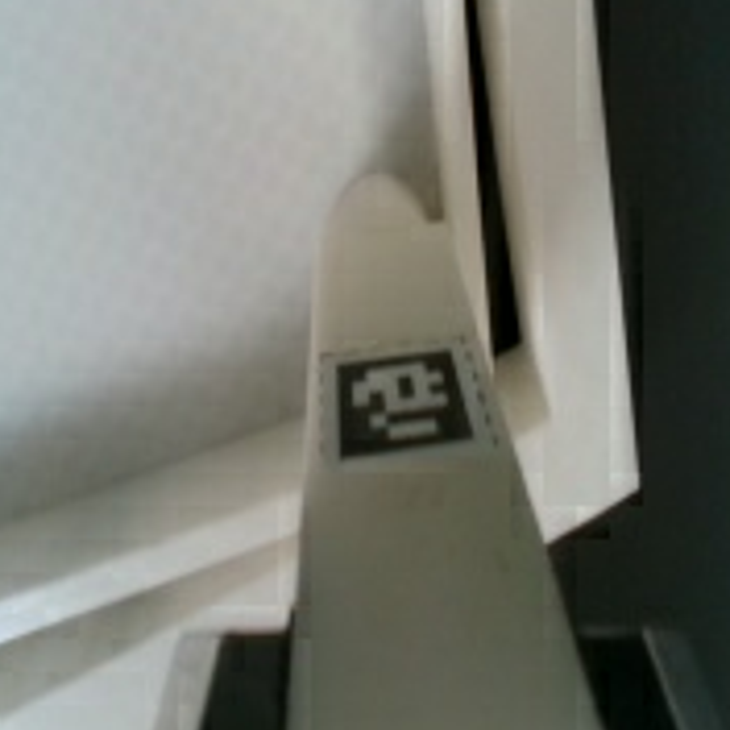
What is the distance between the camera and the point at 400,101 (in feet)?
0.574

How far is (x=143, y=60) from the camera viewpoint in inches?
6.70

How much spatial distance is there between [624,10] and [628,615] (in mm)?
110

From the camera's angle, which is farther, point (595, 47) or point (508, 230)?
point (508, 230)

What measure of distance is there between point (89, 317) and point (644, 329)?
0.160 m

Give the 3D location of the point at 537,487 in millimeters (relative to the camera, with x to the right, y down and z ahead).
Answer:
(45, 18, 172)

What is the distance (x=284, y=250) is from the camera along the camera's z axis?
18.3 centimetres

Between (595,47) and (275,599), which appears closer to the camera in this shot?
(595,47)

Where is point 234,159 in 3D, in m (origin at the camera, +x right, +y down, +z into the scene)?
(-0.035, -0.031, 0.177)

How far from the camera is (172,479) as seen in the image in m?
0.190

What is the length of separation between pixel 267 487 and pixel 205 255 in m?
0.041

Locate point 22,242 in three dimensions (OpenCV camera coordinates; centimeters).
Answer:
(-9.2, -1.9, 17.9)

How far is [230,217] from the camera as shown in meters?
0.180

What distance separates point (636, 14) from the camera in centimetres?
17.4

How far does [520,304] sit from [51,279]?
0.127 meters

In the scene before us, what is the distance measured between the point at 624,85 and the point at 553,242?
0.138 ft

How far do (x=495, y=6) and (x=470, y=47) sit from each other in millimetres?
24

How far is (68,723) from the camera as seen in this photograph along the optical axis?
0.180 m

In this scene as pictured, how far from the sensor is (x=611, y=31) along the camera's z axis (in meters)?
0.174

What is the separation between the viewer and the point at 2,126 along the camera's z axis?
17.2 centimetres

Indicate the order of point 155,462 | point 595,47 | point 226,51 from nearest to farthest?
1. point 595,47
2. point 226,51
3. point 155,462

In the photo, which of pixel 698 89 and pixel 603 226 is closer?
pixel 603 226

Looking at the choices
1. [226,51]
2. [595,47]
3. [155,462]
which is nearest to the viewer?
[595,47]
